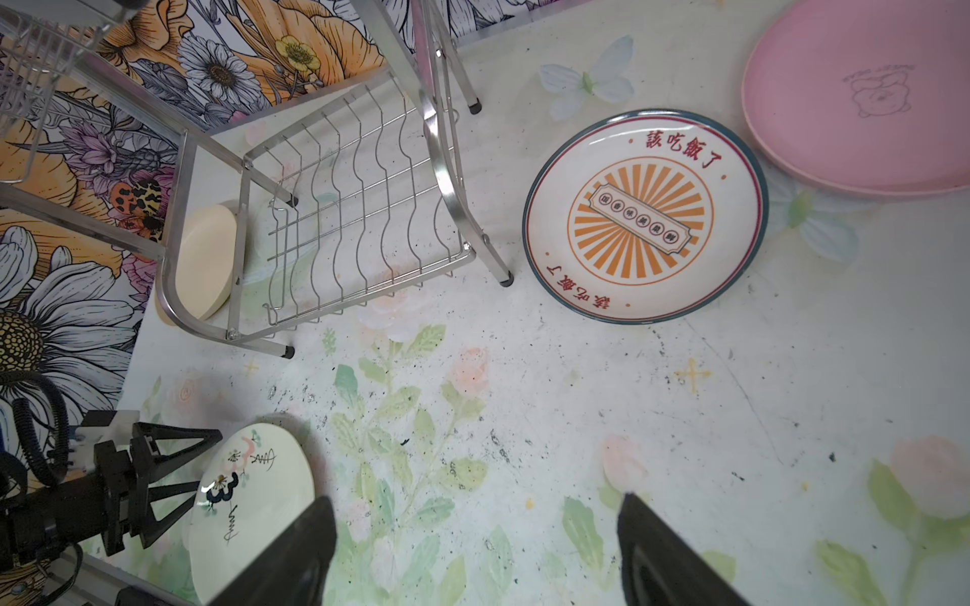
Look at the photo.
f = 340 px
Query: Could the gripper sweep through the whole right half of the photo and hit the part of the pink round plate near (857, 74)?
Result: yes
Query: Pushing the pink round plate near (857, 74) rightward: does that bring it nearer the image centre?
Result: no
